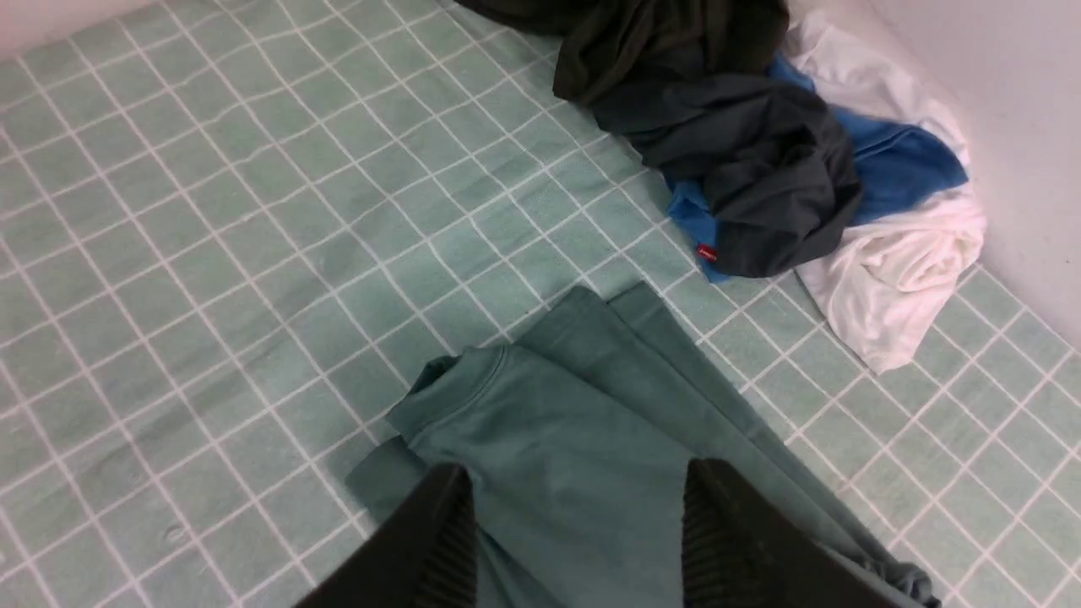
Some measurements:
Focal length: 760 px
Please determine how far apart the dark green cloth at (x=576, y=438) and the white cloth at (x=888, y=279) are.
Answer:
Roughly 0.292 metres.
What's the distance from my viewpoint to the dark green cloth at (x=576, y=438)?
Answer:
It's about 0.482 metres away.
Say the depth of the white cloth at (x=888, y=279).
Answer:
Looks like 0.599 metres.
